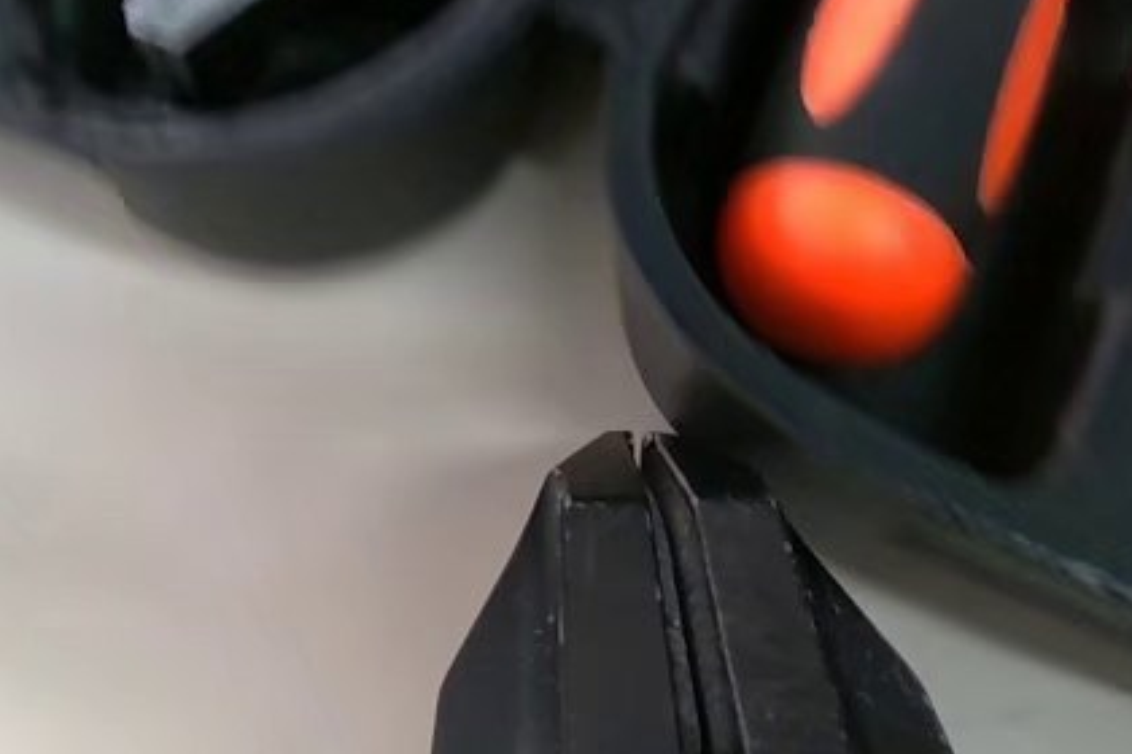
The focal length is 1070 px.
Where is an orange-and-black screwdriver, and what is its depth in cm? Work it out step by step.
Pixel: (906, 100)
Opposite edges: (809, 5), (1044, 92)
Span in the image = √((1044 − 809)² + (92 − 5)²) = 251 px
Real span ≈ 2.3 cm
Depth = focal length × real span ÷ span in the image = 1070 × 2.3 ÷ 251 = 9.8 cm
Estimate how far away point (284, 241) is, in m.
0.10
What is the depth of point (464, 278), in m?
0.11
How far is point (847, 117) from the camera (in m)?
0.09
